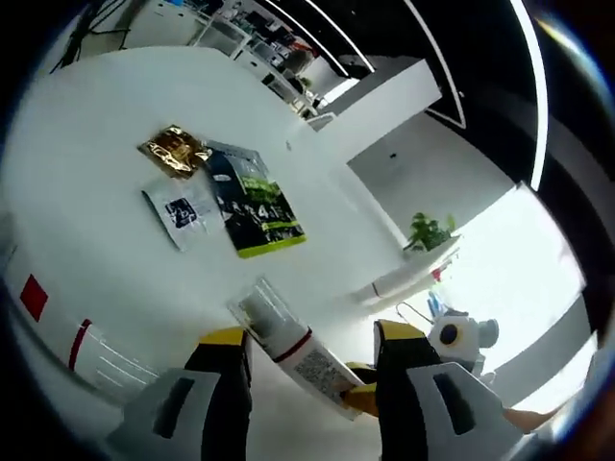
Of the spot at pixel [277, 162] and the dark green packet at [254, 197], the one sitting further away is the spot at pixel [277, 162].
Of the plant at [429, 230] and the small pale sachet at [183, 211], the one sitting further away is the plant.
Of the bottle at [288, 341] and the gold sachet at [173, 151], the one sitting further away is the gold sachet.
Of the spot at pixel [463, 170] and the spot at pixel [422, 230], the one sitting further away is the spot at pixel [463, 170].
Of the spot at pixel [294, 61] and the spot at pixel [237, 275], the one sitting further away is the spot at pixel [294, 61].
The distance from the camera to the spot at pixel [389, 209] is 113.6 inches.
